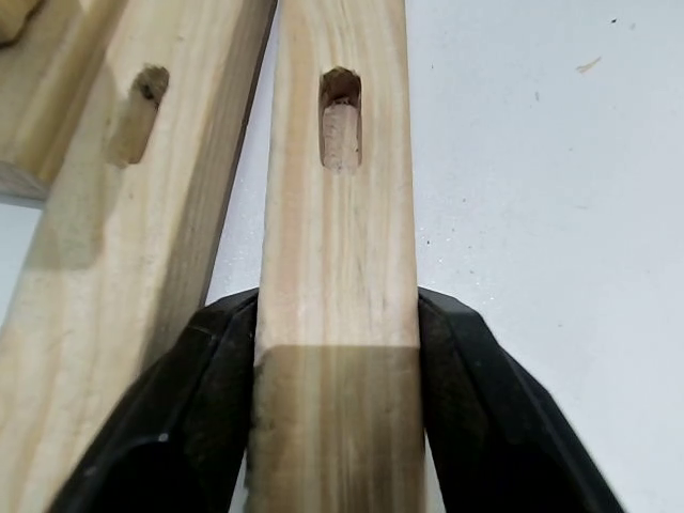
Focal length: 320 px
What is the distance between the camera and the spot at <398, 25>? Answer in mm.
101 mm
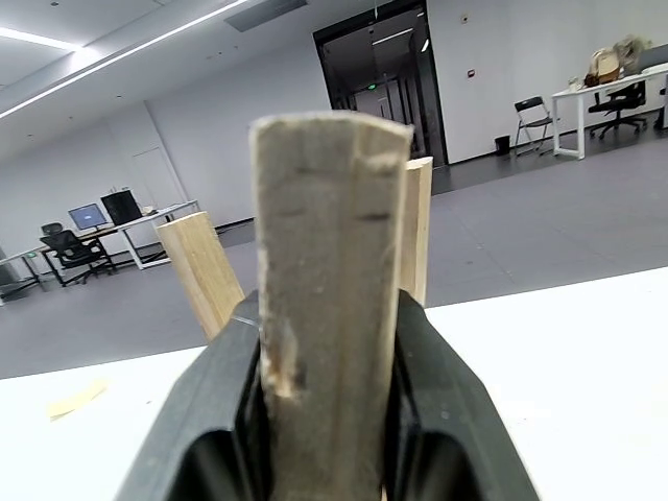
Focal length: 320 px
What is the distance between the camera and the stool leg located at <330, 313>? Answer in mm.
61 mm
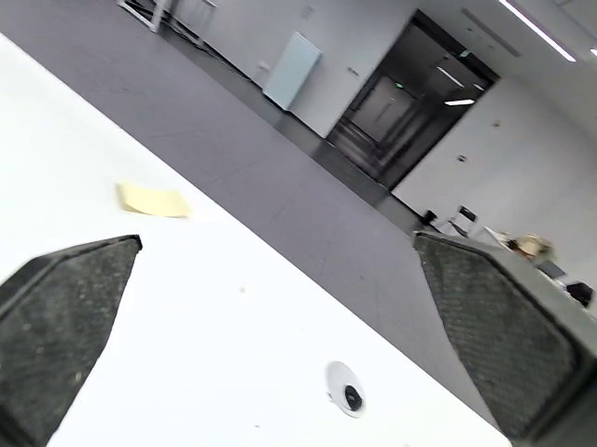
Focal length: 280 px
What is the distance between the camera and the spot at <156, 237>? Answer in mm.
327 mm
